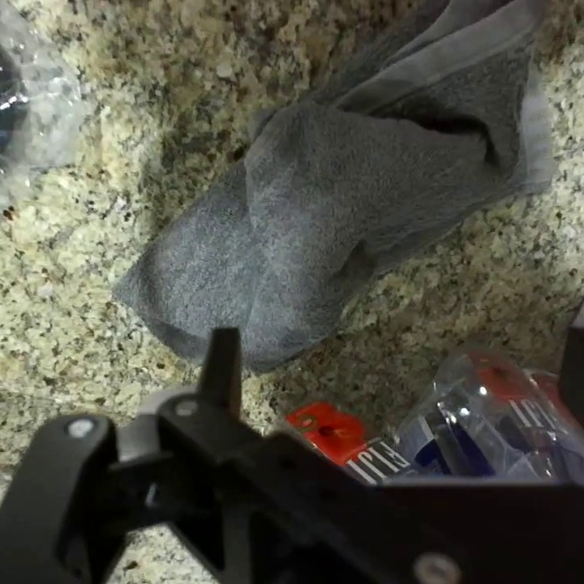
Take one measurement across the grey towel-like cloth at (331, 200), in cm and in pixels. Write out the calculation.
True span: about 29.3 cm
Edge pixels: (150, 327), (530, 62)
Span in the image = sqrt((530 - 150)^2 + (327 - 62)^2) = 463 px
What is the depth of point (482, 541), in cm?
8.4
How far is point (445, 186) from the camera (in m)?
0.335
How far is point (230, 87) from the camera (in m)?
0.373
